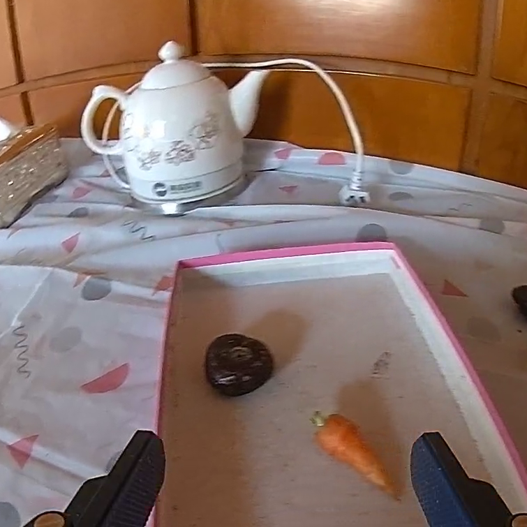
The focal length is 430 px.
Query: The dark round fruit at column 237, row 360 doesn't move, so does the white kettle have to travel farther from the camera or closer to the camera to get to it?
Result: closer
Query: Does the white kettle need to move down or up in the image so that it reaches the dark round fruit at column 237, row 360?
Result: down
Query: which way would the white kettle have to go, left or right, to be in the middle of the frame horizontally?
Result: right
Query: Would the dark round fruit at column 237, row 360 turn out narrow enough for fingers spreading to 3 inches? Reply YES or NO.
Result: YES
